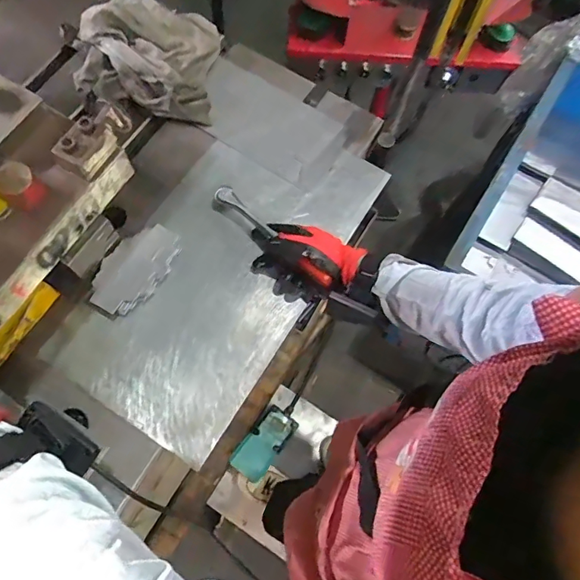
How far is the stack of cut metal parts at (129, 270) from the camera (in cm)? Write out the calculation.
Opposite edges: (166, 228), (100, 310)
True span ≈ 14.3 cm
Span in pixels = √((166 − 100)² + (310 − 228)²) = 105 px
Focal length ≈ 460 px
Distance = focal length × true span / span in pixels = 460 × 14.3 / 105 = 62.6 cm
